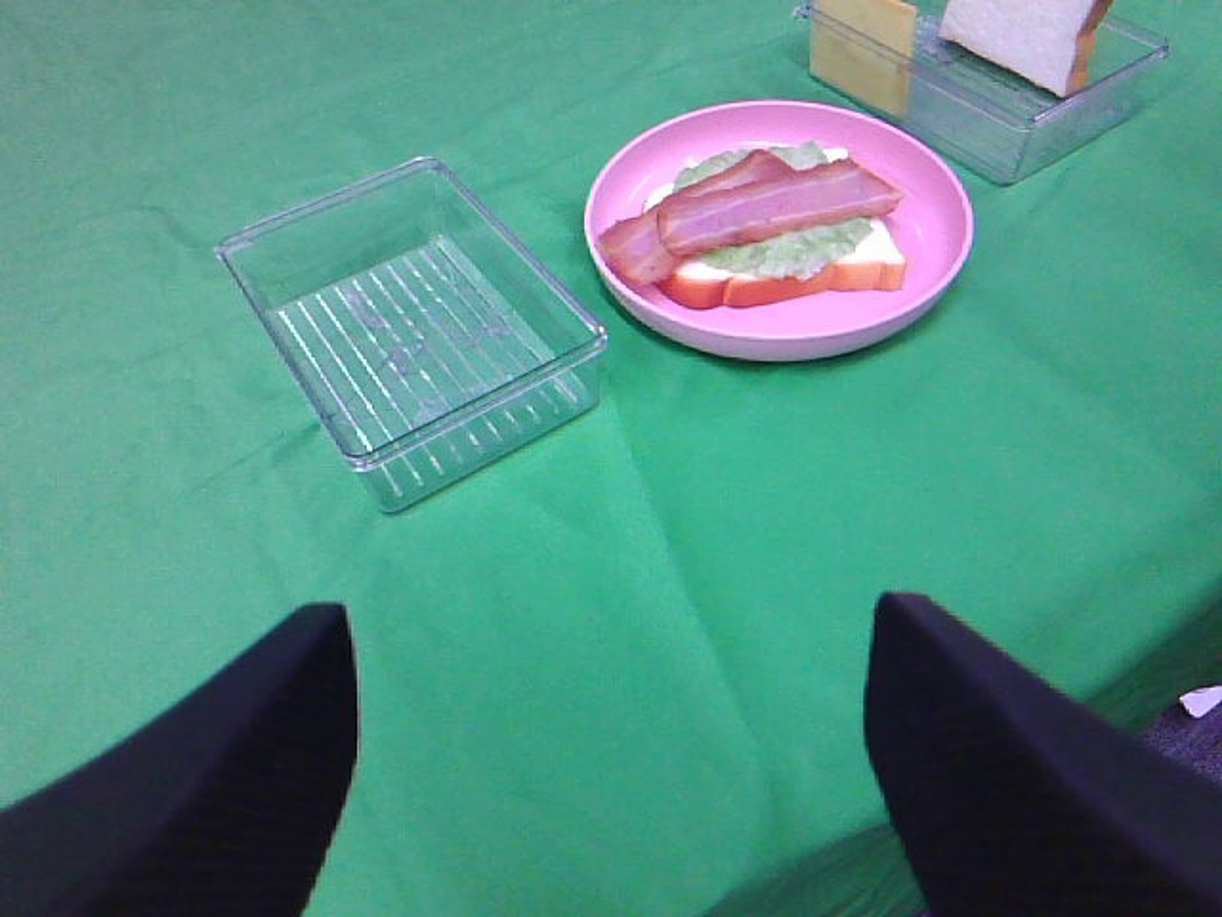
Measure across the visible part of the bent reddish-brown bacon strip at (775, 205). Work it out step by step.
True size ~ 13.3 cm
Opposite edges: (659, 231), (885, 181)
Apparent size = sqrt((885 - 659)**2 + (231 - 181)**2) = 231 px
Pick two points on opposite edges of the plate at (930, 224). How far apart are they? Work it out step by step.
True size ~ 20.8 cm
Opposite edges: (585, 231), (972, 231)
Apparent size = 972 - 585 = 387 px
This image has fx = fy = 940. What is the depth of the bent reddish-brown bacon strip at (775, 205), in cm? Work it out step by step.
Depth = focal length * true size / apparent size = 940 * 13.3 / 231 = 54.1 cm
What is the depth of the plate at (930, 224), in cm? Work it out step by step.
Depth = focal length * true size / apparent size = 940 * 20.8 / 387 = 50.5 cm
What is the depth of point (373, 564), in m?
0.426
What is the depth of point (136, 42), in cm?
76.1
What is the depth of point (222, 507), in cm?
45.3
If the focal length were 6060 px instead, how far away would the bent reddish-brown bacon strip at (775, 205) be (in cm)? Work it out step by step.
Depth = focal length * true size / apparent size = 6060 * 13.3 / 231 = 348.9 cm
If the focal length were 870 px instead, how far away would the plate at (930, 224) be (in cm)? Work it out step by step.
Depth = focal length * true size / apparent size = 870 * 20.8 / 387 = 46.8 cm
